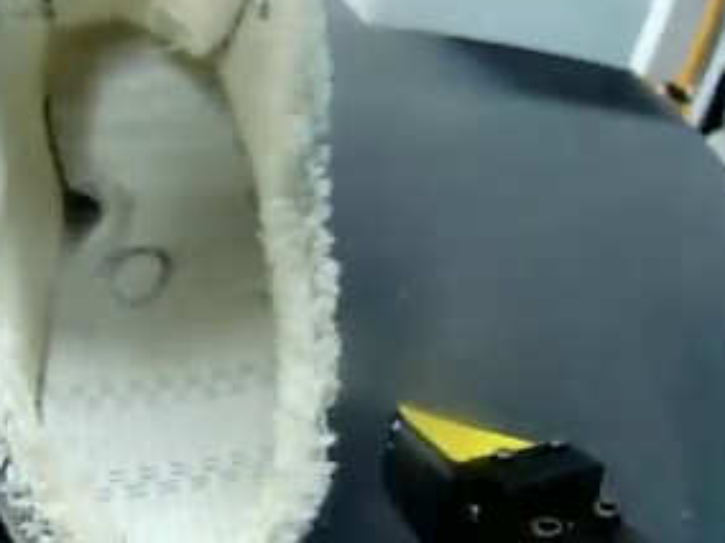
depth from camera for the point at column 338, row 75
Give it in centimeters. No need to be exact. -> About 28 cm.
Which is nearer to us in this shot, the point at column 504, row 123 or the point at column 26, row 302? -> The point at column 26, row 302.
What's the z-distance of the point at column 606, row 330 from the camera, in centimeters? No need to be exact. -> About 20 cm.
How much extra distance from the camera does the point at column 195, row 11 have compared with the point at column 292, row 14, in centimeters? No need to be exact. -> About 4 cm.
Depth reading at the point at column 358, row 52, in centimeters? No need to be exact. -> About 31 cm.
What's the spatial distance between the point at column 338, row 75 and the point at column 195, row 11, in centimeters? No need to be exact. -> About 15 cm.
